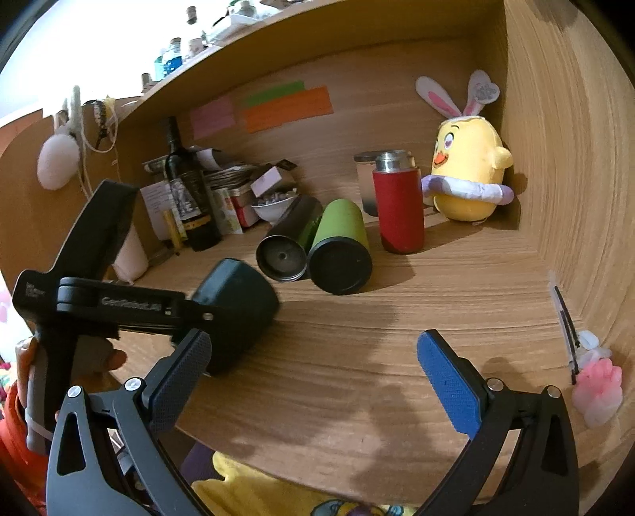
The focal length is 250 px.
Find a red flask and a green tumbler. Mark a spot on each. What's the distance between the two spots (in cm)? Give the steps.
Red flask: pixel (395, 176), depth ≈ 25.5 cm
Green tumbler: pixel (340, 262), depth ≈ 24.0 cm
Offset across the image ≈ 11.9 cm
Depth offset = 25.5 - 24.0 = 1.5 cm
Straight-line distance = √(offset across the image² + depth offset²) = √(11.9² + 1.5²) = 12.0 cm
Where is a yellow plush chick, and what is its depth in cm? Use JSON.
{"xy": [470, 151], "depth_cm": 26.6}
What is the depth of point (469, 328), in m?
0.17
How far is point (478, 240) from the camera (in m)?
0.29
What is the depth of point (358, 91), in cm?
39.5
